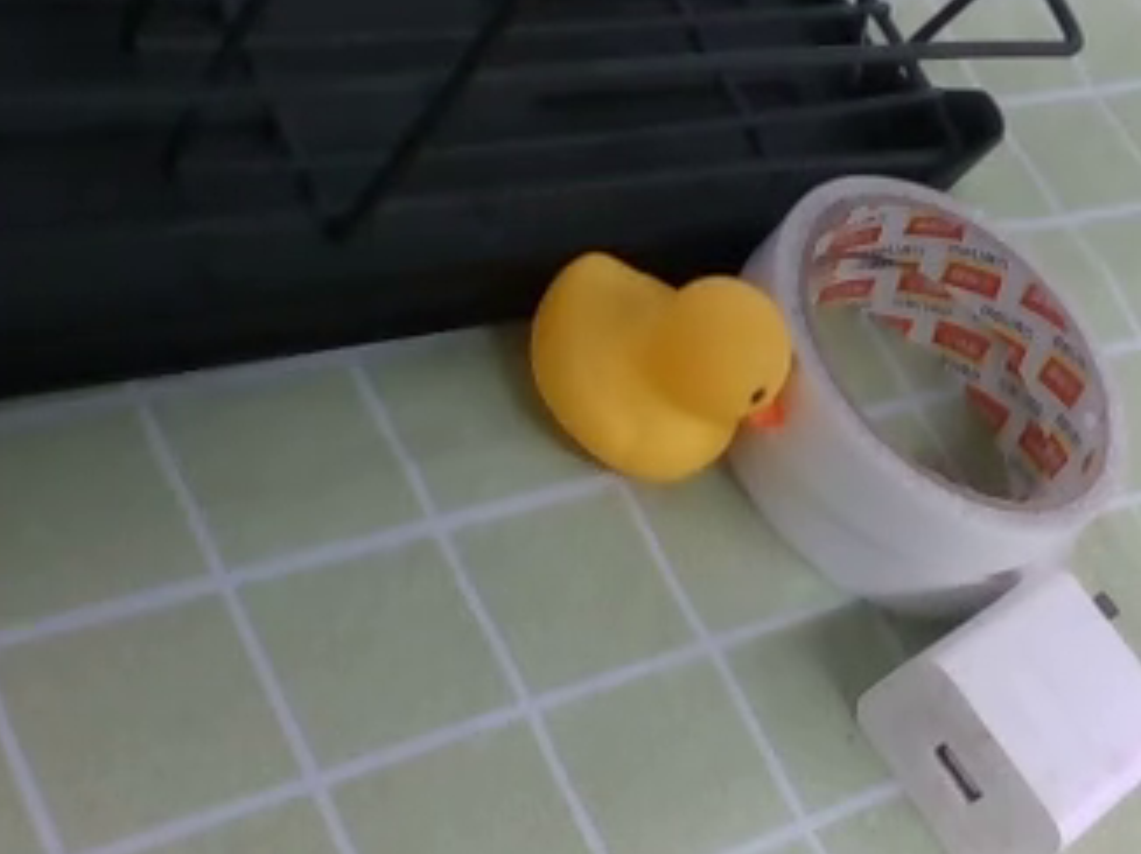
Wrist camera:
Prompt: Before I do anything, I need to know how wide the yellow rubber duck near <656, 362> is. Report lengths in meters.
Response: 0.052 m

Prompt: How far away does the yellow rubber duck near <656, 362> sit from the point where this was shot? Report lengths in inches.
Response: 16.8 in

